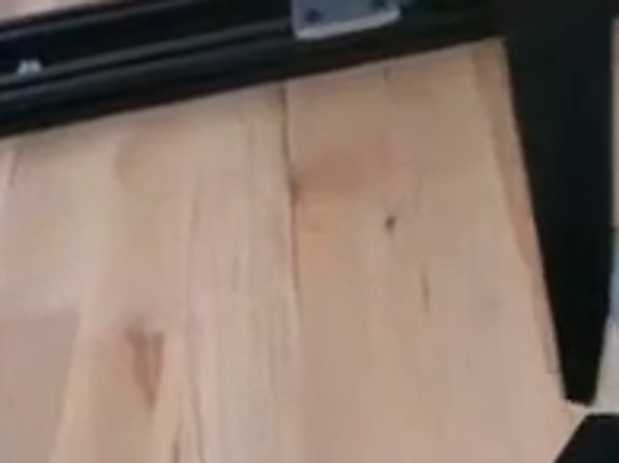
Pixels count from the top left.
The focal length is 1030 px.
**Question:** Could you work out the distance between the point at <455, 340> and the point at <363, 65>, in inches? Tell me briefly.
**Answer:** The point at <455, 340> and the point at <363, 65> are 7in apart.

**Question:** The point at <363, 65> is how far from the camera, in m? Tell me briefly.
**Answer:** The point at <363, 65> lies at roughly 0.51m from the camera.

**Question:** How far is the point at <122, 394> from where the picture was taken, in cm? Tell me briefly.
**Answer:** Looking through the camera, the point at <122, 394> is about 40cm away.

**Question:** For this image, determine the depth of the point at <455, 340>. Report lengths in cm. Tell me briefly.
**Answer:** The distance between the lens and the point at <455, 340> is 37cm.

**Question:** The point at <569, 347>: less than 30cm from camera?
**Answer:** yep

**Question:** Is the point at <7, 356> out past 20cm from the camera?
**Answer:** yep

